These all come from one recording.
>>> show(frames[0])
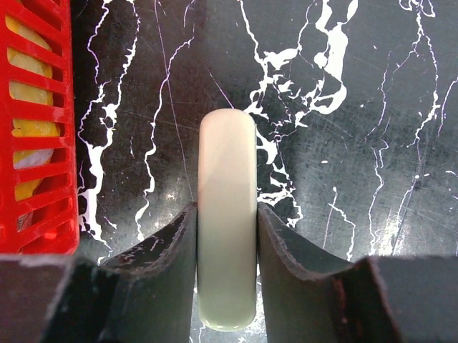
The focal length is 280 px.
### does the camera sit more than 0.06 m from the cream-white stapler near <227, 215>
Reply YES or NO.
YES

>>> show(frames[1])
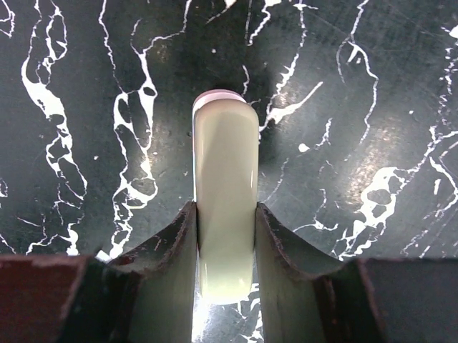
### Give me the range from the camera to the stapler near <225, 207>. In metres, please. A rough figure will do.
Around 0.13 m.

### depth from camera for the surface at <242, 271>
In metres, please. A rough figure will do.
About 0.14 m.

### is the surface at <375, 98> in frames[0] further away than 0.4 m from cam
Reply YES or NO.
NO

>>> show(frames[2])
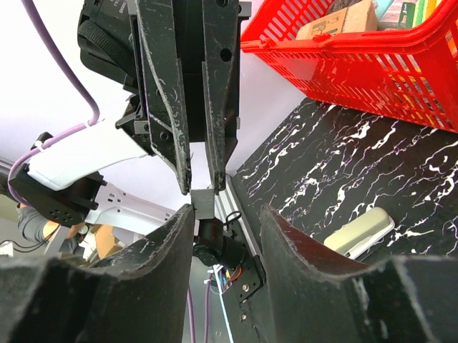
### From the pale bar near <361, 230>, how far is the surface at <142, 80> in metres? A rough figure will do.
About 0.37 m, straight-line.

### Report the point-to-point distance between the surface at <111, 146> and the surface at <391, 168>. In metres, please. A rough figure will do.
The distance is about 0.44 m.

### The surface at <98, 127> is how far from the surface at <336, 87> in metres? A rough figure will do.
Somewhere around 0.42 m.

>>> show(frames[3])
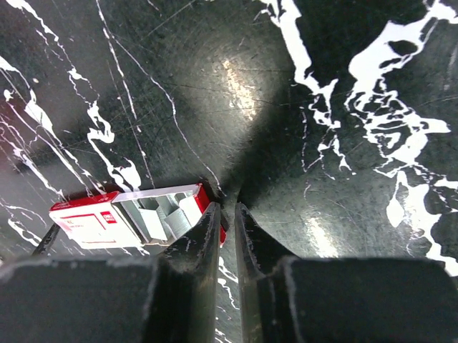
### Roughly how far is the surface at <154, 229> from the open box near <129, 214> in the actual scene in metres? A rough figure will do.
Around 0.02 m.

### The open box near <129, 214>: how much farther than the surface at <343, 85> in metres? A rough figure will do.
Roughly 0.07 m.

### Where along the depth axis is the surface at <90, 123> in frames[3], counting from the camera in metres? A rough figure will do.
That's 0.15 m.

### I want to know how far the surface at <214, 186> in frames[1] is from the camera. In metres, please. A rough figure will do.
About 0.13 m from the camera.

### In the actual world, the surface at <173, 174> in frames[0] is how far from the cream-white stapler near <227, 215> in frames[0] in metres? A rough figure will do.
Close to 0.06 m.

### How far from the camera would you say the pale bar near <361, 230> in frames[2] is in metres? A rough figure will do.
I'd say 0.42 m.

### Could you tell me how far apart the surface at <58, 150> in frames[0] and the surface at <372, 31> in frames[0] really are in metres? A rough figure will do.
~0.19 m

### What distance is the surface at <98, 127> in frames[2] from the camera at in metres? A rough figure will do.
I'd estimate 0.34 m.

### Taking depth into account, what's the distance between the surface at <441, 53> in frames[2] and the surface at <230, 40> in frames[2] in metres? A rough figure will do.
Around 0.26 m, point to point.

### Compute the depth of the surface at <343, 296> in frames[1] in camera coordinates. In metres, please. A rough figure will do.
0.04 m.

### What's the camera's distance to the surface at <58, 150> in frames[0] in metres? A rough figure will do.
0.15 m from the camera.

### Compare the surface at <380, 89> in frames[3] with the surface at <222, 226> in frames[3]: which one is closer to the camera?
I'd say the surface at <380, 89> in frames[3].

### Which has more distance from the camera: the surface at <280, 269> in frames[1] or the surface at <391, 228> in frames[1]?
The surface at <391, 228> in frames[1] is the farther one.

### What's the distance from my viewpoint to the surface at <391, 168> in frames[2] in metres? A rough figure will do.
0.48 m from the camera.

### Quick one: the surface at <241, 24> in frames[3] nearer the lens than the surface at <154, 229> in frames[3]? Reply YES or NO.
YES

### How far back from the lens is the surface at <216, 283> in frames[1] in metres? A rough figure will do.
The surface at <216, 283> in frames[1] sits about 0.14 m away.

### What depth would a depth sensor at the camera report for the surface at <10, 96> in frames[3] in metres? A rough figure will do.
The camera is 0.16 m from the surface at <10, 96> in frames[3].

